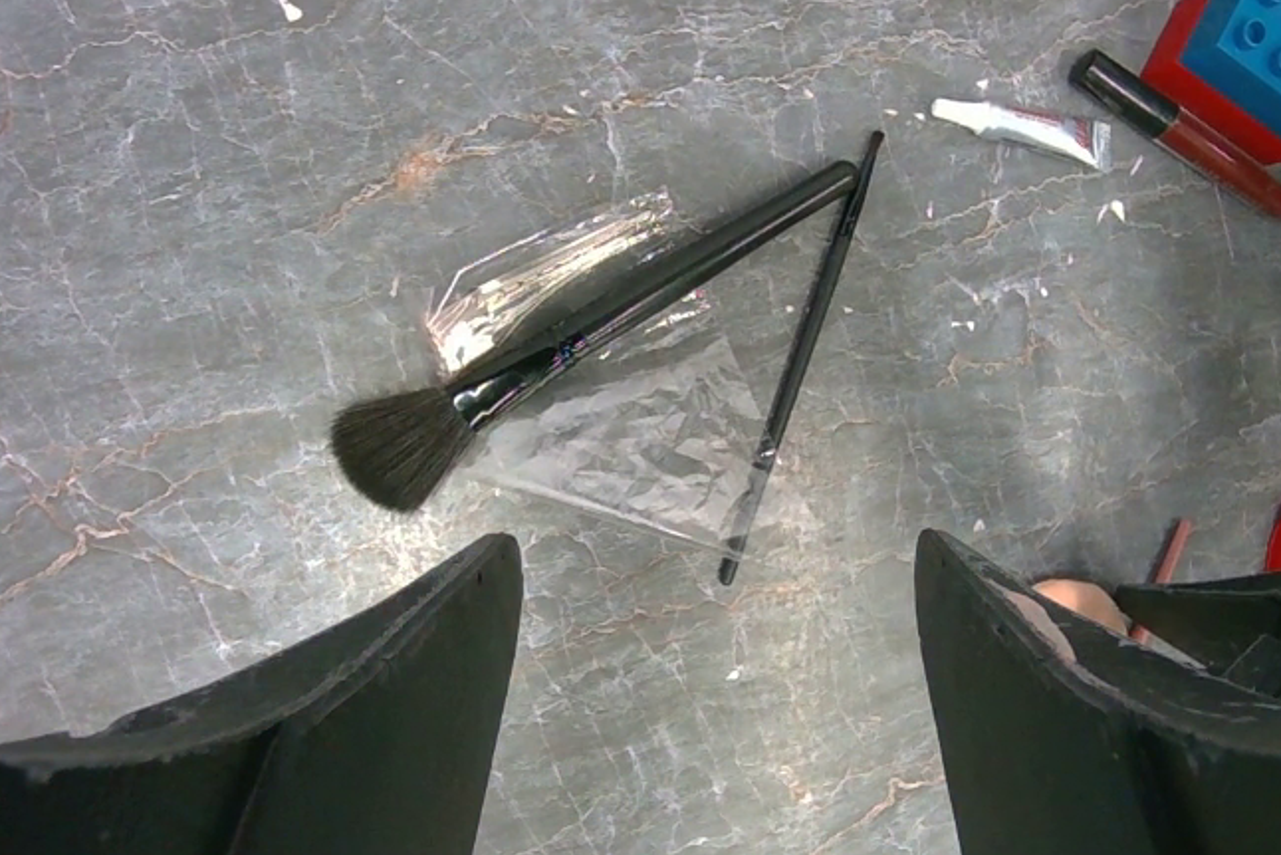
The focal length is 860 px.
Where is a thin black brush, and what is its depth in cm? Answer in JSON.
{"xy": [814, 316], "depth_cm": 29.6}
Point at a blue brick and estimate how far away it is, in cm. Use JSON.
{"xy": [1276, 52], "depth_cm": 27.8}
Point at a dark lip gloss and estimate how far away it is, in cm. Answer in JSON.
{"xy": [1111, 84], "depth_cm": 29.8}
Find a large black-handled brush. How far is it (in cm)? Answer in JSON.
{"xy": [405, 435], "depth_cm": 26.1}
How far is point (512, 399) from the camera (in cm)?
27.7
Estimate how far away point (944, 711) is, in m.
0.127
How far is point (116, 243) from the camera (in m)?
0.252
